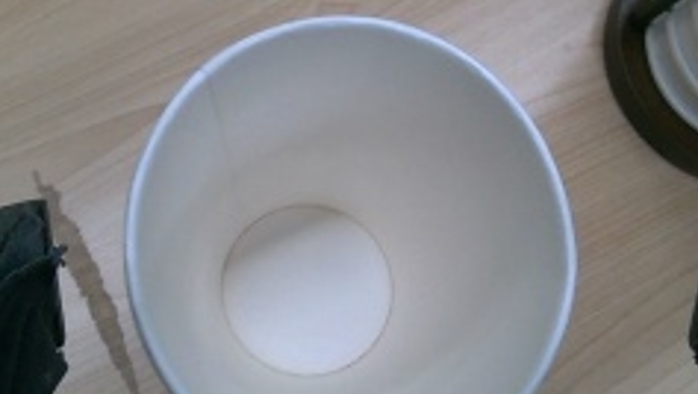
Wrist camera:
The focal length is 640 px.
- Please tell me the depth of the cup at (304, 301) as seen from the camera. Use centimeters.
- 22.3 cm.
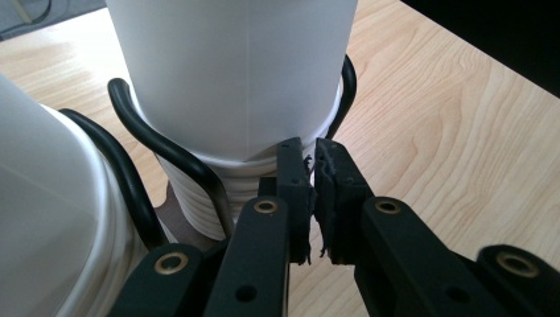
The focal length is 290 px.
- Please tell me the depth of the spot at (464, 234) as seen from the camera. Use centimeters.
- 23.5 cm.
